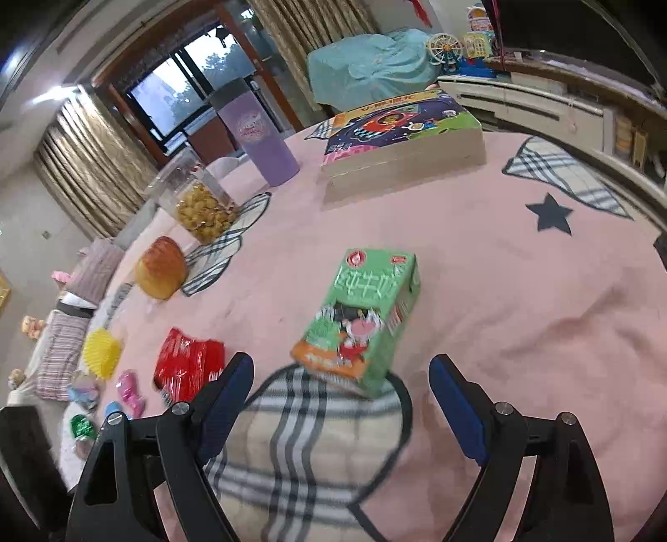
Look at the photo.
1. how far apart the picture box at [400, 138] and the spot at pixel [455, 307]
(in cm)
18.1
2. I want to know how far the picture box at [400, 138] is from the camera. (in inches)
8.8
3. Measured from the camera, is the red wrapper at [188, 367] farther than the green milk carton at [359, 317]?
yes
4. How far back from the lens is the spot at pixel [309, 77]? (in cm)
169.8
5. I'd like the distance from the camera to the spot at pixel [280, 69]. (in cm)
173.5
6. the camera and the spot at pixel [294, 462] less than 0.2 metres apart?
yes
